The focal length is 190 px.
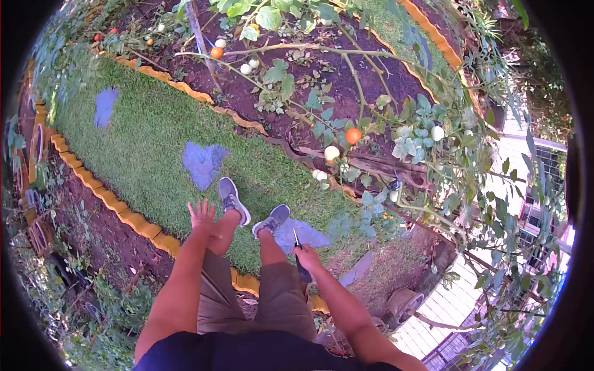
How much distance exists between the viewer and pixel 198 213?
645 mm

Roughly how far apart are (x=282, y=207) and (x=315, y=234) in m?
0.312

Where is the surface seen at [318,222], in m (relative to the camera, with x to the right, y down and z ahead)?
(0.189, 0.269, 1.227)

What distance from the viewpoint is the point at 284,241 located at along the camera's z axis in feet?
3.953

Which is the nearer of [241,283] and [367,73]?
[367,73]

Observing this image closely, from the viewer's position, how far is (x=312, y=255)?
22.37 inches

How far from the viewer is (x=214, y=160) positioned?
102.4 centimetres

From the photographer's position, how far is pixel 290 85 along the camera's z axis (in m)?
0.337

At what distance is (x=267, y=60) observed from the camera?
87.4 centimetres

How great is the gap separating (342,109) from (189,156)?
0.919 meters

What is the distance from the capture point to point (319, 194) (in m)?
1.200

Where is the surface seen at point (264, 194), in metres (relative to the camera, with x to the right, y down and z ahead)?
(-0.152, 0.072, 1.115)

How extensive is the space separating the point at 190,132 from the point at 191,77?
0.319m

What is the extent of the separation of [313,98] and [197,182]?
0.904m

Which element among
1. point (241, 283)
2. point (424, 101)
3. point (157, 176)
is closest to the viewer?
point (424, 101)

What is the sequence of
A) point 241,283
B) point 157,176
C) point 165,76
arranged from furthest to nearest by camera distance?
point 241,283, point 157,176, point 165,76

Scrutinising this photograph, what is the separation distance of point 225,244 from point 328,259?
0.906 metres

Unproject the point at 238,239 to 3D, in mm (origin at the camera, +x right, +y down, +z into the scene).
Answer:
(-334, 376, 1162)

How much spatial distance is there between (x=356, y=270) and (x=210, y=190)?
1.314 meters

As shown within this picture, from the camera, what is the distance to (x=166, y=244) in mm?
932

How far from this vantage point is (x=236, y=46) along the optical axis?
0.853m

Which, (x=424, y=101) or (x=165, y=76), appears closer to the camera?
(x=424, y=101)

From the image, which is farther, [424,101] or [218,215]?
[218,215]
